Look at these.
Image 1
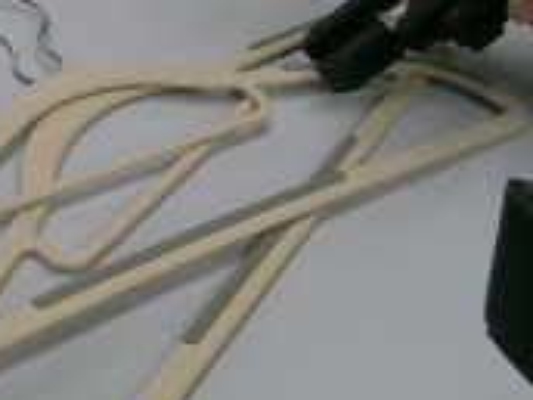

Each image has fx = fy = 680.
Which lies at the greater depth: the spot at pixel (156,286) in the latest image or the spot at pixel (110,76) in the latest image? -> The spot at pixel (110,76) in the latest image.
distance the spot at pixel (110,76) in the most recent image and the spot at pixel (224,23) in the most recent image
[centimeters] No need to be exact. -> About 9 cm.
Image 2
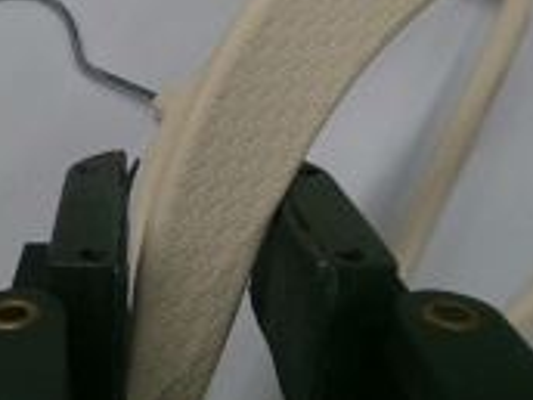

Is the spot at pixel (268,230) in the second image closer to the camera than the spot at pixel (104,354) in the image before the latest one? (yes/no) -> Yes.
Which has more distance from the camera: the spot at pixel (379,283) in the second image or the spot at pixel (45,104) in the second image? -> The spot at pixel (45,104) in the second image.
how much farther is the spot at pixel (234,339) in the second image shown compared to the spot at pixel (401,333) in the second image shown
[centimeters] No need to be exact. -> About 9 cm.
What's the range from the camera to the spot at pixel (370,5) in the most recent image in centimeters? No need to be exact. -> About 8 cm.
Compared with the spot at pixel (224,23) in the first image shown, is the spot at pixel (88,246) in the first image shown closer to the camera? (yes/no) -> Yes.
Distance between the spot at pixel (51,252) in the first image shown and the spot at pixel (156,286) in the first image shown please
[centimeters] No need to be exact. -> About 4 cm.
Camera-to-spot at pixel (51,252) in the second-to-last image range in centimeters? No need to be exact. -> About 25 cm.
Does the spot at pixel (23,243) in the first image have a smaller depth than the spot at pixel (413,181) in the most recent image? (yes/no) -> No.
